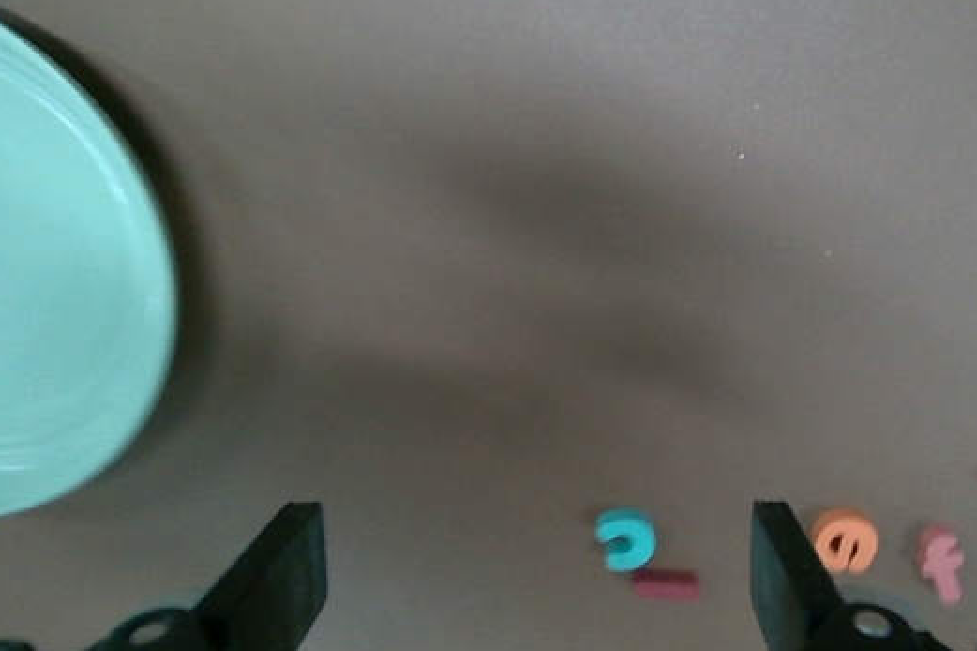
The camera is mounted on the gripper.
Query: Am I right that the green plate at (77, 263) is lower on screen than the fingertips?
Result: No.
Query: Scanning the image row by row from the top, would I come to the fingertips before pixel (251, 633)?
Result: Yes.
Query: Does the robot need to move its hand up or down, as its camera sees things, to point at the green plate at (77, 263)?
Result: The gripper should go up.
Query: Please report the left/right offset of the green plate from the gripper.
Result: Probably 17.6 cm to the left.
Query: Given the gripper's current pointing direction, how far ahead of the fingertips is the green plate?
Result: Still 10.5 cm.
